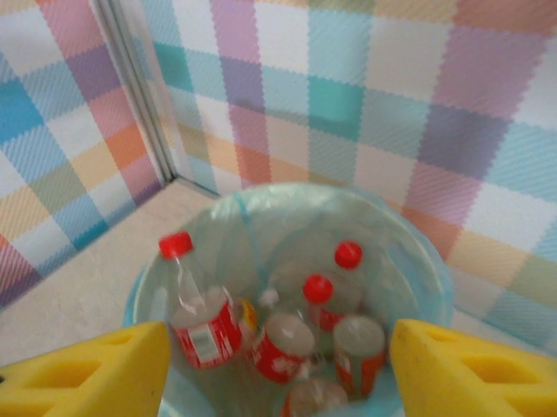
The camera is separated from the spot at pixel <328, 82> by 48.0 centimetres.
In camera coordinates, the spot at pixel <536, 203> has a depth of 41.2 centimetres.
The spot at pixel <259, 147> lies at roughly 65.6 centimetres from the camera.
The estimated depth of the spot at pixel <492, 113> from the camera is 38.2 centimetres.
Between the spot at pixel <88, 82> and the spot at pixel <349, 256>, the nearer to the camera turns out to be the spot at pixel <349, 256>.
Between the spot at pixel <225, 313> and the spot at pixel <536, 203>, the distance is 39.0 centimetres.
